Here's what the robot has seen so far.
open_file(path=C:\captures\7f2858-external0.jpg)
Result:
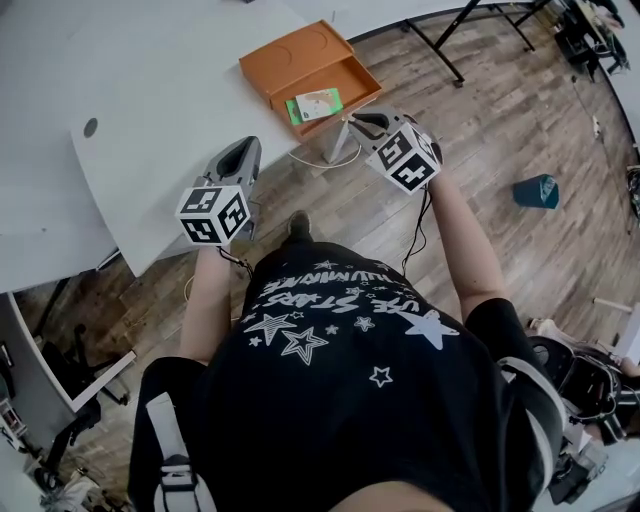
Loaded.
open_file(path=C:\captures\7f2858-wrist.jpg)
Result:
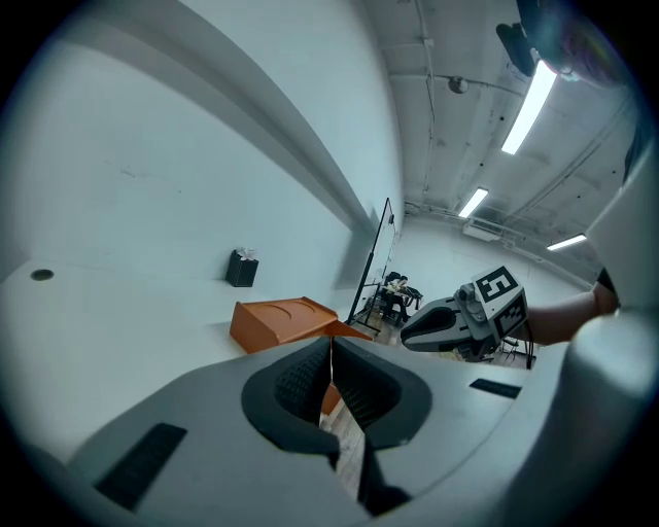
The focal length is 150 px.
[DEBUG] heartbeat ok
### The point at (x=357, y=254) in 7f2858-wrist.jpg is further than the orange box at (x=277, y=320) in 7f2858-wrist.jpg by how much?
Taking the orange box at (x=277, y=320) in 7f2858-wrist.jpg as the reference, the point at (x=357, y=254) in 7f2858-wrist.jpg is farther away by 1.83 m.

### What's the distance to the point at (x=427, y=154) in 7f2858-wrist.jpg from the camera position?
The camera is separated from the point at (x=427, y=154) in 7f2858-wrist.jpg by 2.27 m.

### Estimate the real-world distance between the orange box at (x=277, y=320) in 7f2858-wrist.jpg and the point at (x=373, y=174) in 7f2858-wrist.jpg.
The segment joining the orange box at (x=277, y=320) in 7f2858-wrist.jpg and the point at (x=373, y=174) in 7f2858-wrist.jpg has a length of 1.60 m.

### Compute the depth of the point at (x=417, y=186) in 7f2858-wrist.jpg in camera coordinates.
From the look of it, the point at (x=417, y=186) in 7f2858-wrist.jpg is 3.53 m from the camera.

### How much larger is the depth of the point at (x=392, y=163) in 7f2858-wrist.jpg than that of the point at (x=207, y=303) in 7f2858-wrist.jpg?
The depth offset of the point at (x=392, y=163) in 7f2858-wrist.jpg relative to the point at (x=207, y=303) in 7f2858-wrist.jpg is 1.67 m.

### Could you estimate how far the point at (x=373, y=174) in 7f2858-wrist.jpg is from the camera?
The estimated depth of the point at (x=373, y=174) in 7f2858-wrist.jpg from the camera is 1.42 m.

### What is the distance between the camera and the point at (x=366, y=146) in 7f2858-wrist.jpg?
The distance between the lens and the point at (x=366, y=146) in 7f2858-wrist.jpg is 1.12 m.

